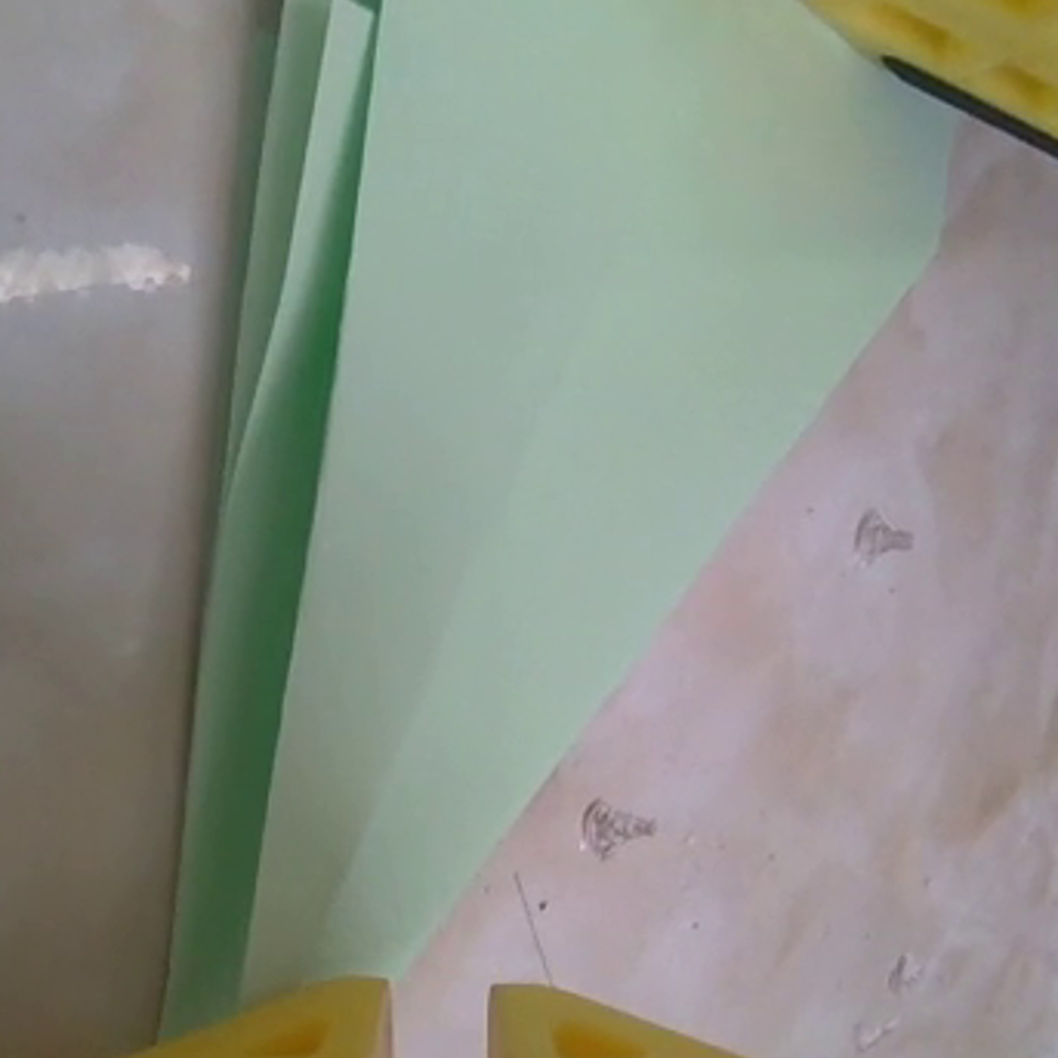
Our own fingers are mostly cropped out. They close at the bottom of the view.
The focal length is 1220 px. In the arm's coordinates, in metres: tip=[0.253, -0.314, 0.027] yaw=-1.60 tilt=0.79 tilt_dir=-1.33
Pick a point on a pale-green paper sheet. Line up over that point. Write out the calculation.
Pale-green paper sheet: at (649, 208)
Going straight down, the gripper lands at: (338, 972)
Offset right in the picture ≈ 0.036 m
Offset up in the picture ≈ 0.062 m
Picture right, in the arm's axes = (cos(yaw), sin(yaw)) = (cos(-1.60), sin(-1.60)) = (-0.029, -1.000)
Picture up, in the arm's axes = (-sin(yaw), cos(yaw)) = (1.000, -0.029)
Move = offset right × picture right + offset up × picture up = 0.036 × (-0.029, -1.000) + 0.062 × (1.000, -0.029) = (0.061, -0.038) m
Goal = tip + move = (0.253, -0.314) + (0.061, -0.038) = (0.314, -0.352) m
Length of the move = √(0.061² + (-0.038)²) = 0.072 m
Lined up to begin with (within 0.02 m)? 0.072 ≥ 0.02, so no
